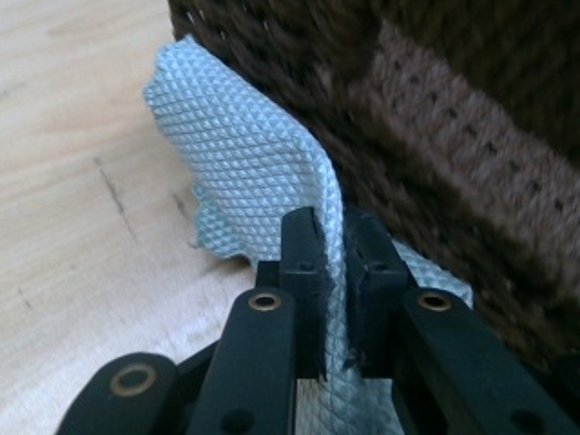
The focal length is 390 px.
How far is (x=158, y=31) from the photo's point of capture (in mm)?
196

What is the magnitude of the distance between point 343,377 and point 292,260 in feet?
0.090

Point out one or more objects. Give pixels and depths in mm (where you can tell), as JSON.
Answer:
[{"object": "pale wooden table", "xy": [11, 182], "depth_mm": 156}, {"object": "grey cloth", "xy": [252, 171], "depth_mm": 106}, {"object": "basket", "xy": [490, 136]}]

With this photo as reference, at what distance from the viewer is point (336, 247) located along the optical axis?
0.295 ft

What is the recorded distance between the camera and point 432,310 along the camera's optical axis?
0.069 meters

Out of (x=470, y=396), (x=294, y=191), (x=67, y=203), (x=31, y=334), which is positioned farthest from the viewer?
(x=67, y=203)

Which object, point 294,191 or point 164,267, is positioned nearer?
point 294,191

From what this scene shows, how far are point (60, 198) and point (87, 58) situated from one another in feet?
0.246

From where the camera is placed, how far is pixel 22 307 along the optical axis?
0.136m

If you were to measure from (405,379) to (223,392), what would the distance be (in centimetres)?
3.7

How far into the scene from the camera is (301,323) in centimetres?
7.8

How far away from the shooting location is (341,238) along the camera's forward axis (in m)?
0.092

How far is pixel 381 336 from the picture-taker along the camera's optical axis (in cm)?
7.9

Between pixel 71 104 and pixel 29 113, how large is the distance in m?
0.018

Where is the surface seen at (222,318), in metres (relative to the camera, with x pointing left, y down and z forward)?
(0.024, 0.036, 0.140)

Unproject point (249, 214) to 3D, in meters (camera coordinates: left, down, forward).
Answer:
(0.012, -0.001, 0.118)

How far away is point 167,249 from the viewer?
149mm

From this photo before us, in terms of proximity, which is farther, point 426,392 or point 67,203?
point 67,203
